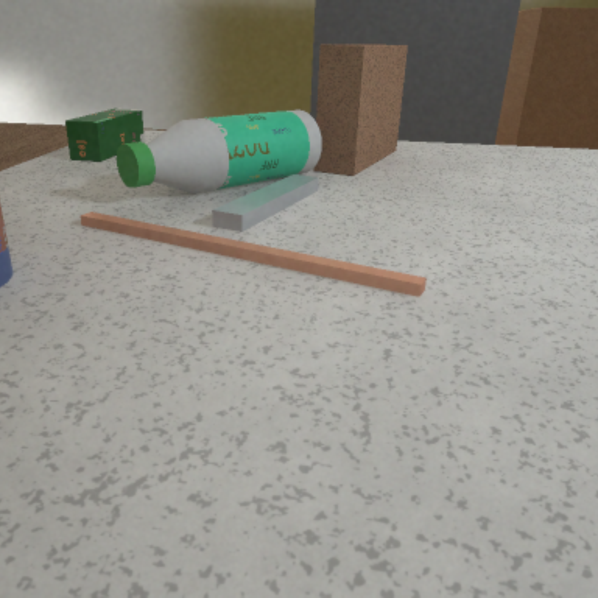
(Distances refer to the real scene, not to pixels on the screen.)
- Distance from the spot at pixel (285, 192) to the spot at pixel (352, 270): 13.9 cm
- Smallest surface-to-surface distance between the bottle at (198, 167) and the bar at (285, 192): 1.3 cm
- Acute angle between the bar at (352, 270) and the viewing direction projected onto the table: 66°
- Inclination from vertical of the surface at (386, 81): 0°
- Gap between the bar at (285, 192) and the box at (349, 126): 6.4 cm
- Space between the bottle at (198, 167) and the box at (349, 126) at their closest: 1.5 cm
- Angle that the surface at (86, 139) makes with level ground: 90°
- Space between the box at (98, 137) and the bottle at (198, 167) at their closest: 11.8 cm
